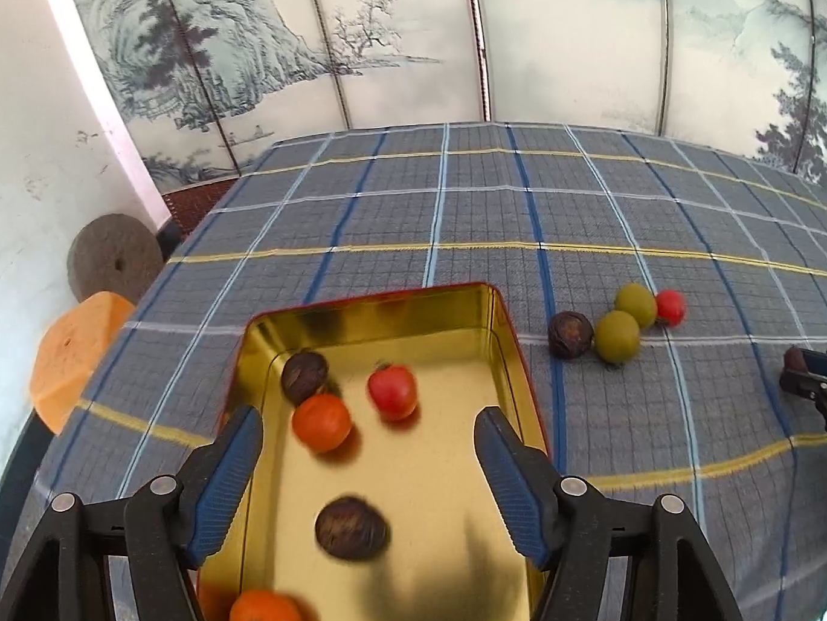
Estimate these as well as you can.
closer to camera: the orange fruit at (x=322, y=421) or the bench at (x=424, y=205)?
It's the orange fruit.

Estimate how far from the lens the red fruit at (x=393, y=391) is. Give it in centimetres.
Estimated at 22.4 cm.

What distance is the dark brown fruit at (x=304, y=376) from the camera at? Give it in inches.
That's 9.6 in.

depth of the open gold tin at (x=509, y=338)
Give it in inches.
Depth: 8.4 in.

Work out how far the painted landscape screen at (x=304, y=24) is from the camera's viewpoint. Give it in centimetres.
Approximately 87.5 cm.

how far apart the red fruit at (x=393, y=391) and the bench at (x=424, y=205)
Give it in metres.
About 0.248 m, straight-line.

